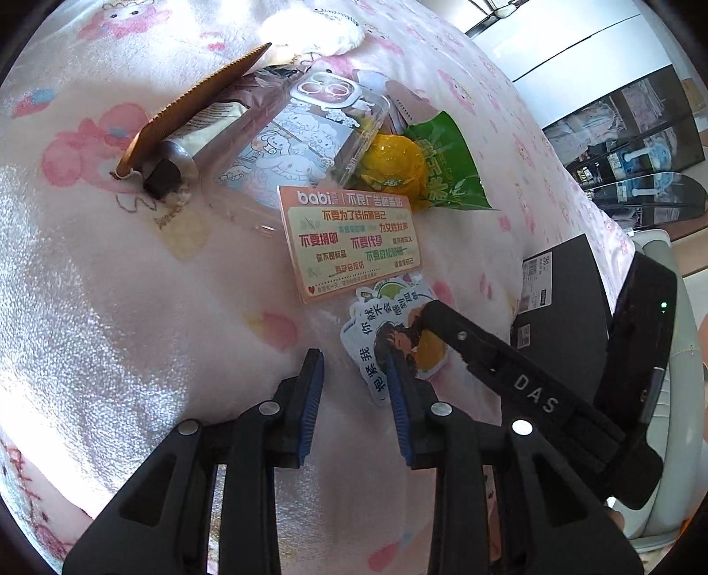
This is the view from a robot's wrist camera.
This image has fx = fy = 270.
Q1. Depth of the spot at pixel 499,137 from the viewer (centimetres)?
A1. 37.3 centimetres.

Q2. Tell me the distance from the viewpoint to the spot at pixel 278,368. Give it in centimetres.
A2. 9.8 centimetres.

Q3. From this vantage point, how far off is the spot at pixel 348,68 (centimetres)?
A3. 18.9 centimetres.

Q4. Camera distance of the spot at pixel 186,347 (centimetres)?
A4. 7.4 centimetres.

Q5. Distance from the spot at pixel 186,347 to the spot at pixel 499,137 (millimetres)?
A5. 517 millimetres.

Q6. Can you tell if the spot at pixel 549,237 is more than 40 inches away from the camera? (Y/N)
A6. N.

